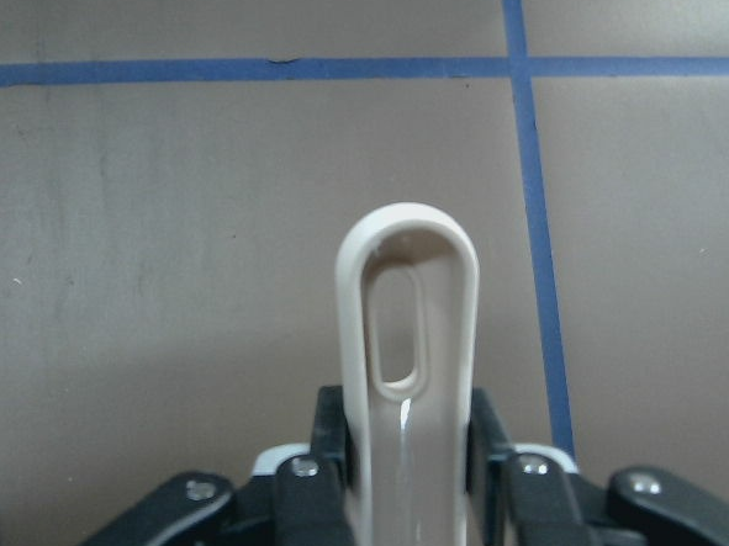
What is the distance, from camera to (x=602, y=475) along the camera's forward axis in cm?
25.4

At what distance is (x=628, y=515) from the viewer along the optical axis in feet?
0.332

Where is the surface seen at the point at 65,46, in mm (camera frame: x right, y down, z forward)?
(-127, -97, 245)

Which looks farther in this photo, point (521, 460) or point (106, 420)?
point (106, 420)

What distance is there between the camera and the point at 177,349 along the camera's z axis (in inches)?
9.30

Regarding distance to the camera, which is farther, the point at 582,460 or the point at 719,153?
the point at 719,153

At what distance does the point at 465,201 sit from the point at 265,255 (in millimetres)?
92

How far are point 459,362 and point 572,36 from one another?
20.8 cm

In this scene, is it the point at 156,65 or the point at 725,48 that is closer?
the point at 156,65

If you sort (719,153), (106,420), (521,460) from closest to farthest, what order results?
(521,460), (106,420), (719,153)

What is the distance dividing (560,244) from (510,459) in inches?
6.64

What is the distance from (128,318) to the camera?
0.235 metres

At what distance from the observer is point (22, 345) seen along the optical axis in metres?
0.229

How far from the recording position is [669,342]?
0.266 metres

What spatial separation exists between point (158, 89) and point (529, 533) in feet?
0.756

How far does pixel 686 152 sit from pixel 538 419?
5.84 inches

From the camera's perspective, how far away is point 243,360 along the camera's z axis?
239 millimetres

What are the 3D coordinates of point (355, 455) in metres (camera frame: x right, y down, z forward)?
(-0.002, 0.045, 0.141)

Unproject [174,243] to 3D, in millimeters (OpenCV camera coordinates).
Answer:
(-79, -12, 241)

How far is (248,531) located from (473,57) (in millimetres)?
234

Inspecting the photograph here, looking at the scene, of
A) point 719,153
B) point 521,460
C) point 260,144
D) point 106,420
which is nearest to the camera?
point 521,460

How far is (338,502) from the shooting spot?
9.4cm

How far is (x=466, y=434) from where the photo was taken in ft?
0.465
